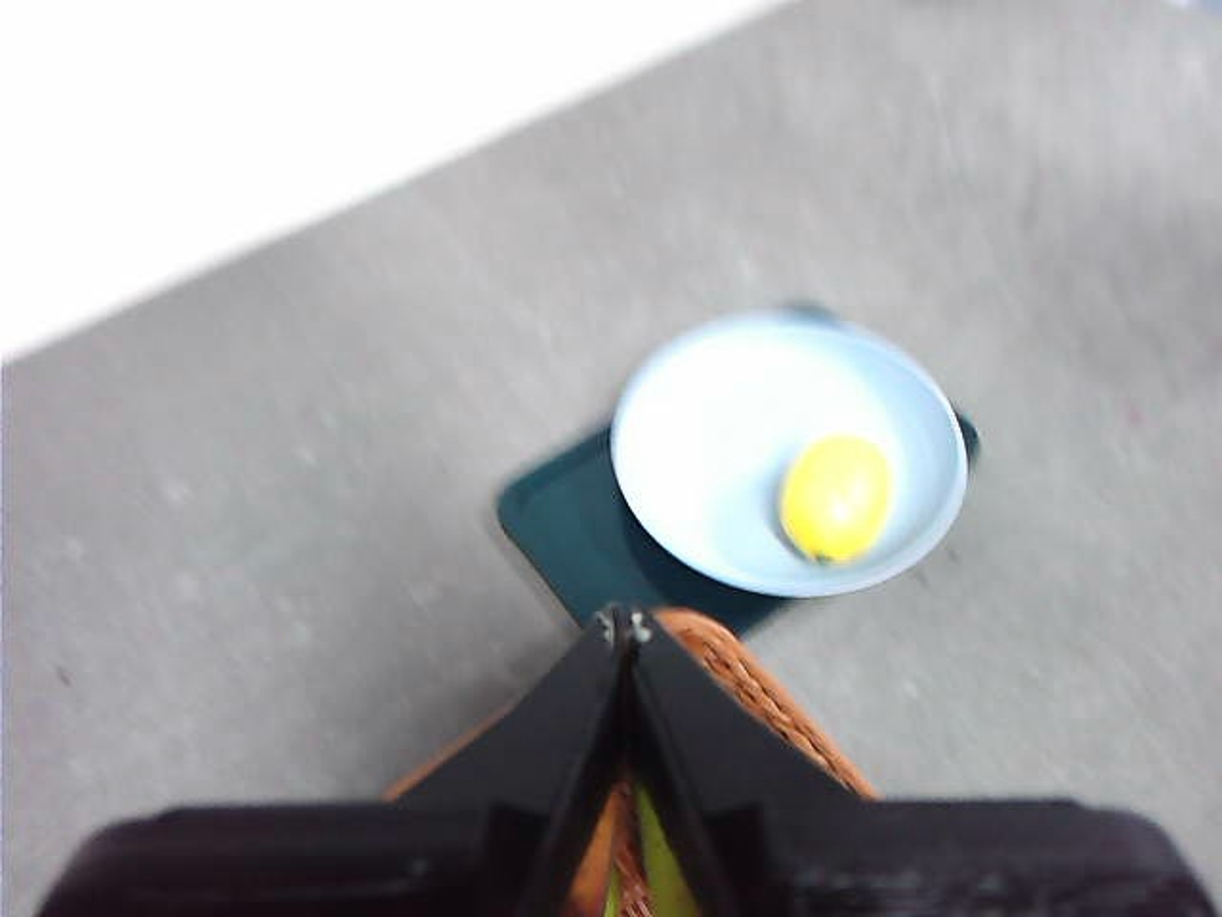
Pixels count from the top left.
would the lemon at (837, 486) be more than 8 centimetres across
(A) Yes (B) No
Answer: B
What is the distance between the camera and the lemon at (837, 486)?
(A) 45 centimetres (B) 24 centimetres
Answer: A
